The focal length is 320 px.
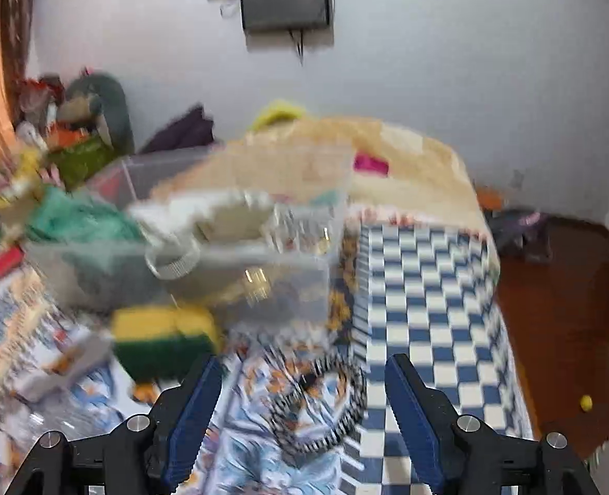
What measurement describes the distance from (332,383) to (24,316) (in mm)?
314

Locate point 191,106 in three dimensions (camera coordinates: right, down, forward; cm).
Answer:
(-59.6, -76.7, 153.3)

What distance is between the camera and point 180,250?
0.16 meters

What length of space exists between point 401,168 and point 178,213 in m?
0.65

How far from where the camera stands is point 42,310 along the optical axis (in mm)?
238

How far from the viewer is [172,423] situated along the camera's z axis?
69mm

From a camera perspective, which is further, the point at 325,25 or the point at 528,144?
the point at 528,144

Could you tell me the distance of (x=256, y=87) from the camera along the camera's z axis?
4.758 feet

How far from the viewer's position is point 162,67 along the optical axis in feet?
4.62

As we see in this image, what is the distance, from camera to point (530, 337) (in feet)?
3.09

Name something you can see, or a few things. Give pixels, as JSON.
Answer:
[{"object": "striped hair band", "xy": [321, 405]}]

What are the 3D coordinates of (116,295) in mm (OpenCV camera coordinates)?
(-140, 33, 209)

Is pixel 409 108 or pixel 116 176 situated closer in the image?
pixel 116 176

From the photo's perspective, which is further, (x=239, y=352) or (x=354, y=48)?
(x=354, y=48)

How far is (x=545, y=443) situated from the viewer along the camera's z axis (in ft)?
0.17

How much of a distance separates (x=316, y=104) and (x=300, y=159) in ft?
4.39

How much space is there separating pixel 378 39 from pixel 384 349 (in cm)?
150.5

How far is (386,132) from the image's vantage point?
0.79 meters
